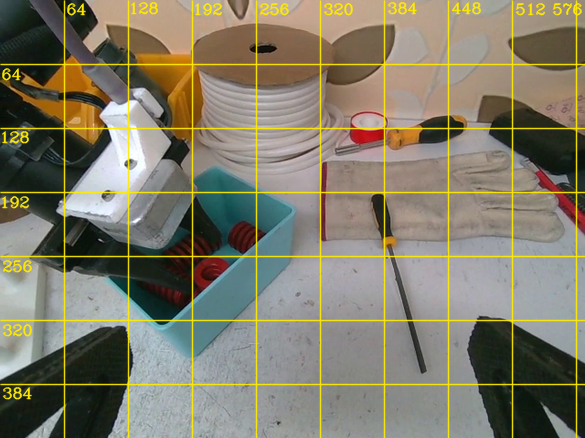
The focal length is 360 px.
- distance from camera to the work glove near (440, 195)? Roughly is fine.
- About 38cm from the camera.
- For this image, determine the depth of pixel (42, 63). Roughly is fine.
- 17cm.
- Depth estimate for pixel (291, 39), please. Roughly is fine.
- 45cm.
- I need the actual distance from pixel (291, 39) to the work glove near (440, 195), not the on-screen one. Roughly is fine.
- 27cm
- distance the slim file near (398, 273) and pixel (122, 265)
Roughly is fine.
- Best guess: 23cm.
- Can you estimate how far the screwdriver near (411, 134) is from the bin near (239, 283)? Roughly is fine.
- Roughly 32cm in a straight line.
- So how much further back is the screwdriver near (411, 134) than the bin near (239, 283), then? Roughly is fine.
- Around 18cm, I think.
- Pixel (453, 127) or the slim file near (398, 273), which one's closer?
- The slim file near (398, 273) is nearer.
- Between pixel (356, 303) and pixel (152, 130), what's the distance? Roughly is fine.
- About 22cm, straight-line.
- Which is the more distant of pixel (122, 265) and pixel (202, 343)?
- Looks like pixel (202, 343).
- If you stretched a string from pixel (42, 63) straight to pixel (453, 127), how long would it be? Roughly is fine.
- About 45cm apart.
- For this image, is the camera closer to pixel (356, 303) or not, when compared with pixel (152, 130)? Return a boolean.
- false
